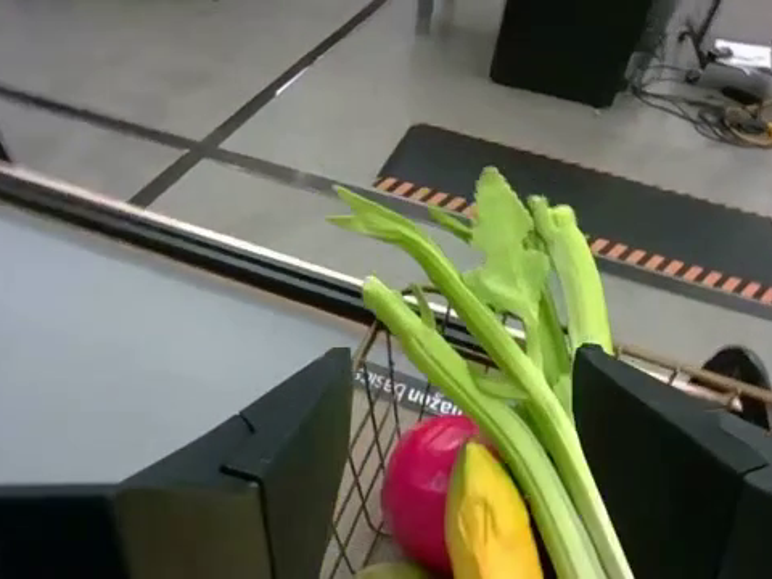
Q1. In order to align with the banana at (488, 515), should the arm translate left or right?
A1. right

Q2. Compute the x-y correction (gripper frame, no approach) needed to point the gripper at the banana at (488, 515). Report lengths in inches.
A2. right 0.5; down 3.4

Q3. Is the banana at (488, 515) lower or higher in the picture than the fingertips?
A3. lower

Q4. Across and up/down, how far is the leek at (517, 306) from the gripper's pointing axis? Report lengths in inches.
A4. right 1.1; down 1.2

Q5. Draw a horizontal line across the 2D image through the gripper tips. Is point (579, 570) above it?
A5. no

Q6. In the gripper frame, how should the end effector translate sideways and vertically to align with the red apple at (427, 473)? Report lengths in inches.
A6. left 0.4; down 4.7

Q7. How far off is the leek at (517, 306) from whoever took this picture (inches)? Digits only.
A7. 8.9

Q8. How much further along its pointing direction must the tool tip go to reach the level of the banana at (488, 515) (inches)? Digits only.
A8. 2.0

